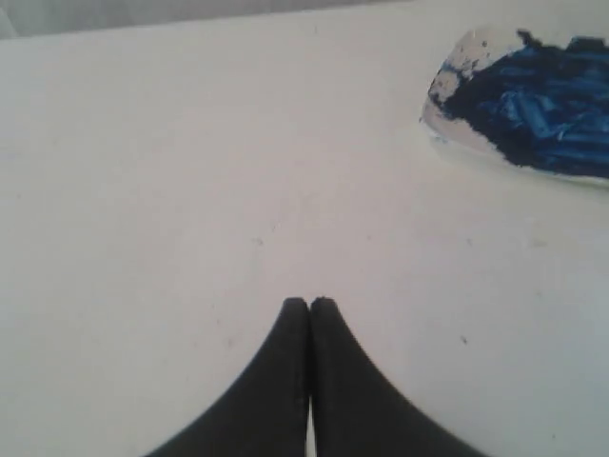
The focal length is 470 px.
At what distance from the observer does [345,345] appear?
9.1 cm

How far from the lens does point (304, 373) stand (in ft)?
0.275

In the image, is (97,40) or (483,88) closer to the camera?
(483,88)

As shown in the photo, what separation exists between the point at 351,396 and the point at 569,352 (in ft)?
0.682

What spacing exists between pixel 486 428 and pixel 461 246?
0.117 meters

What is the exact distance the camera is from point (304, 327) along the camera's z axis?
0.098 m

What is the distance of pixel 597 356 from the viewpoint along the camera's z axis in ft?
0.762

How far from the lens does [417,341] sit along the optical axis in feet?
0.808

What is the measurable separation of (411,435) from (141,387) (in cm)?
20.8

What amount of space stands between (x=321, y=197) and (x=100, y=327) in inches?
6.66

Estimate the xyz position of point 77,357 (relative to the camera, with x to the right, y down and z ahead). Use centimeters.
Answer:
(-12.2, 8.1, 25.5)

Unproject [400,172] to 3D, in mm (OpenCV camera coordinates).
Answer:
(76, -27, 365)

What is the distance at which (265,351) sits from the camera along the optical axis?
0.089m

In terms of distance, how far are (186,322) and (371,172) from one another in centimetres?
18.2

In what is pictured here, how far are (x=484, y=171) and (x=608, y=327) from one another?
145mm

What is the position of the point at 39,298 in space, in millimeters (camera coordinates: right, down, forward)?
(-162, 56, 291)

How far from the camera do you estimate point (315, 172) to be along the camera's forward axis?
1.226 ft

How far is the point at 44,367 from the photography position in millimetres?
252

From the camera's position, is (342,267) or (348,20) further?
(348,20)

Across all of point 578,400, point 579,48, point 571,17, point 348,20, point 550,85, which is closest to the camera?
point 578,400

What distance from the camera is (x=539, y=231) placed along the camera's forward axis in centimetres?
30.3

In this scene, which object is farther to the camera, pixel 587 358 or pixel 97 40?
pixel 97 40

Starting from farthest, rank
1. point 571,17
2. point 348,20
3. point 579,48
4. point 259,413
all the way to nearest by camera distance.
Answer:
1. point 348,20
2. point 571,17
3. point 579,48
4. point 259,413
